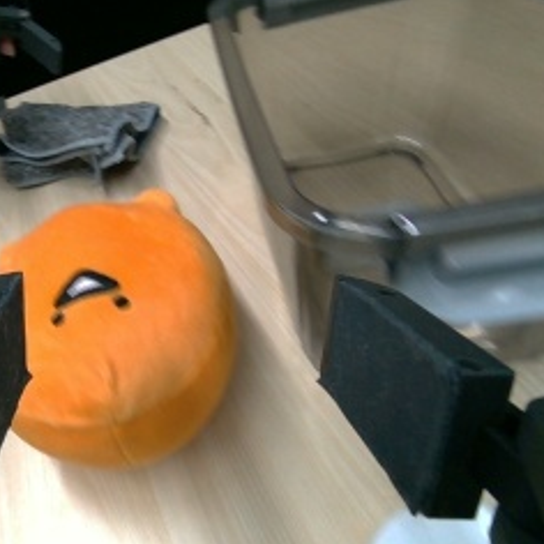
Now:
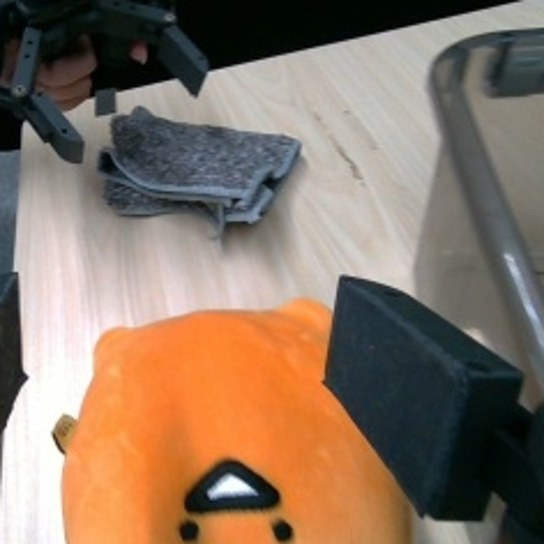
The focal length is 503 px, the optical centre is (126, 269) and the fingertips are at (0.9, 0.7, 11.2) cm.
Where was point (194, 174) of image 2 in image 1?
[68, 134]
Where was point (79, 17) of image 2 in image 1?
out of view
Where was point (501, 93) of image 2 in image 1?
[270, 25]
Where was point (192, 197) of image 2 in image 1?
[70, 154]
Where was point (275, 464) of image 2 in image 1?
[117, 267]
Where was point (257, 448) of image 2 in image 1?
[103, 260]
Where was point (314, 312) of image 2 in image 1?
[158, 196]
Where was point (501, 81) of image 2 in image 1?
[266, 15]
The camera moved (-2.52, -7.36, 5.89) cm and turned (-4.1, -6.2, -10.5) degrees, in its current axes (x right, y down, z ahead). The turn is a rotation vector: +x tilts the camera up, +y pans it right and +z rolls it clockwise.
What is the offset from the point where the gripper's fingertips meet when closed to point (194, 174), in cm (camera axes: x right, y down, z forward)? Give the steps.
Match in image 1: (68, 134)
Lens distortion: small
Without the rotation = (68, 134) rotated by (4.1, 6.2, 10.5) degrees = (151, 92)
Disparity in y = 92 - 174 = -82 px
Pixels from centre = 92 - 269 = -177 px
Depth = (focal length · move down - pixels from centre · move ahead) / disparity = (503 · (-7.36) - (-177) · 5.89) / (-82) = (-3702.08 - (-1042.53)) / (-82) = -2659.55 / (-82) = 32.4 cm
Right of the camera = (x - centre x) · depth / focal length = (194 - 126) · 32.4 / 503 = 4.4 cm
Down from the camera = (y - centre y) · depth / focal length = (174 - 269) · 32.4 / 503 = -6.1 cm
Offset = (right, down, depth) - fingertips = (4.4, -6.1, 32.4) - (0.9, 0.7, 11.2) = (3.5, -6.8, 21.2) cm
Would the fingertips close on that exact spot? no
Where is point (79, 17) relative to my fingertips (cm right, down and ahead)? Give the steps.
Match in image 1: out of view, so can't triangulate
Depth by eye ≈ 30.9 cm
Right of the camera = (x - centre x) · depth / focal length = (79 - 126) · 30.9 / 503 = -2.9 cm
Down from the camera = (y - centre y) · depth / focal length = (17 - 269) · 30.9 / 503 = -15.5 cm
Offset = (right, down, depth) - fingertips = (-2.9, -15.5, 30.9) - (0.9, 0.7, 11.2) = (-3.8, -16.2, 19.7) cm
Would the fingertips close on that exact spot? no
